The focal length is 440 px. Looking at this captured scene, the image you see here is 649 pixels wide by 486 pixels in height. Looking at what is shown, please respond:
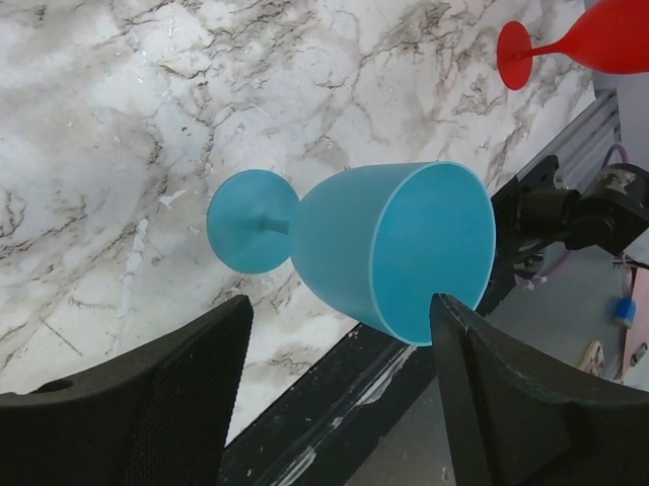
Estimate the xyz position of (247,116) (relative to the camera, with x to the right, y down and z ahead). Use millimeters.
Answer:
(-52, -86, 306)

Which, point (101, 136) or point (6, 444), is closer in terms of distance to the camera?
point (6, 444)

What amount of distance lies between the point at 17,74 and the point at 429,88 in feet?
1.03

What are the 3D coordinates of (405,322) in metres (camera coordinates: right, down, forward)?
(0.037, 0.036, 0.197)

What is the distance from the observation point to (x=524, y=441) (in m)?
0.06

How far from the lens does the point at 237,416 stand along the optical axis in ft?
1.08

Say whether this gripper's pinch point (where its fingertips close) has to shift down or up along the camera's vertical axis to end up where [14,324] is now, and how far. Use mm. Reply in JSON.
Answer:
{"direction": "down", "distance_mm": 23}

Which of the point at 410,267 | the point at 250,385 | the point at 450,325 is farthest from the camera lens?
the point at 250,385

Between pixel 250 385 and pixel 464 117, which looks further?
pixel 464 117

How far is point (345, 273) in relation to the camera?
179 millimetres

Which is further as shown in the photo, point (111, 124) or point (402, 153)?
point (402, 153)

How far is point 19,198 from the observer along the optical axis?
23.7 cm

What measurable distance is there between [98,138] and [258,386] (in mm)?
202

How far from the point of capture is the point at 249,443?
13.35 inches

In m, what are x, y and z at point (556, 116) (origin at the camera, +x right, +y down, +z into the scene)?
(0.312, -0.170, 0.566)

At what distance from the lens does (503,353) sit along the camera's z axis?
0.09m

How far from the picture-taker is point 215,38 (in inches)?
11.26

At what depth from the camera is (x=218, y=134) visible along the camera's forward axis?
0.29 metres

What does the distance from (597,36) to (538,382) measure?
443 millimetres

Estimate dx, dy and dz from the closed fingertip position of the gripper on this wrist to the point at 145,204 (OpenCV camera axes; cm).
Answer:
(-11.2, -4.4, 12.4)

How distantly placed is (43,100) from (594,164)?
708 millimetres

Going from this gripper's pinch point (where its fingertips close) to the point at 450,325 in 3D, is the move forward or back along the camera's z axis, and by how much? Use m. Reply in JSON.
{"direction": "back", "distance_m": 0.034}

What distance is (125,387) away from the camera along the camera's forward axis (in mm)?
74

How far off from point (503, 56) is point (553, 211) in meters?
0.18

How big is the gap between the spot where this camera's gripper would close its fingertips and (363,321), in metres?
0.04

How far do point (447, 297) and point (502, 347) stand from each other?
43 millimetres

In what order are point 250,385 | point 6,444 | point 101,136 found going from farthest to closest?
point 250,385 > point 101,136 > point 6,444
